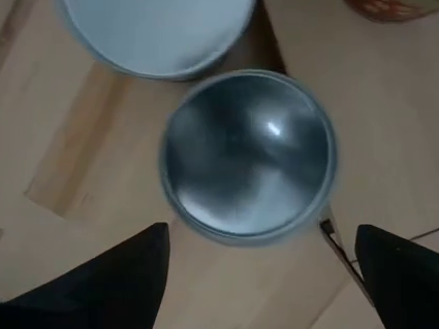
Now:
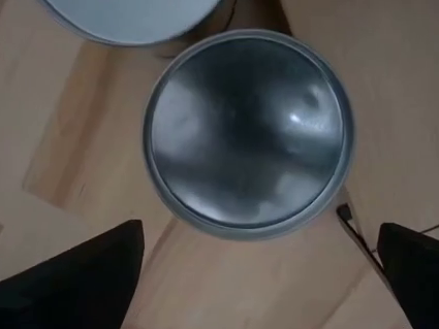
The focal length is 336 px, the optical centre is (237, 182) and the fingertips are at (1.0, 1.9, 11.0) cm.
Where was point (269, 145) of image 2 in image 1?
[264, 162]
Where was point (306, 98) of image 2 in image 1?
[296, 124]
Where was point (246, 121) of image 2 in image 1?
[245, 141]
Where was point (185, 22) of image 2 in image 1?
[199, 59]
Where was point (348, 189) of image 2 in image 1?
[331, 206]
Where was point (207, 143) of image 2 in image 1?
[210, 160]
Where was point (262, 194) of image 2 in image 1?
[258, 206]
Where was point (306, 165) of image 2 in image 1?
[296, 181]
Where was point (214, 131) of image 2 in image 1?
[217, 150]
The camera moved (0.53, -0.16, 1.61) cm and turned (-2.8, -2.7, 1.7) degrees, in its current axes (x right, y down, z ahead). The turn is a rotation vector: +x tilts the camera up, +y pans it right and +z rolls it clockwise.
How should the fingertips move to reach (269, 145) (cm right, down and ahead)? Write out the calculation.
In image 1: (264, 162)
Lens distortion: small
With the camera's turn undone = (264, 162) rotated by (2.8, 2.7, -1.7) degrees = (279, 144)
Parallax in x = 279 - 269 = 10 px
Pixels from centre = 279 - 237 = 42 px
Depth = (focal length * move right - pixels from centre * move ahead) / parallax = (336 * 0.53 - 42 * 1.61) / 10 = (178.08 - 67.62) / 10 = 110.46 / 10 = 11.0 cm
Right of the camera = (x - centre x) * depth / focal length = (269 - 237) * 11.0 / 336 = 1.0 cm
Down from the camera = (y - centre y) * depth / focal length = (145 - 182) * 11.0 / 336 = -1.2 cm
Offset = (right, down, depth) - fingertips = (1.0, -1.2, 11.0) - (1.0, 1.9, 11.0) = (0.0, -3.1, 0.0) cm
If I closed now, would that point be between the fingertips? no
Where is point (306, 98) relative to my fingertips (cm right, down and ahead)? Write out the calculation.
In image 1: (296, 124)
Lens distortion: small
With the camera's turn undone = (296, 124) rotated by (2.8, 2.7, -1.7) degrees = (311, 104)
Parallax in y = 104 - 98 = 6 px, too small to triangulate
Depth ~ 9.8 cm
Right of the camera = (x - centre x) * depth / focal length = (306 - 237) * 9.8 / 336 = 2.0 cm
Down from the camera = (y - centre y) * depth / focal length = (98 - 182) * 9.8 / 336 = -2.5 cm
Offset = (right, down, depth) - fingertips = (2.0, -2.5, 9.8) - (1.0, 1.9, 11.0) = (1.0, -4.4, -1.2) cm
If I closed now, would that point be between the fingertips? no
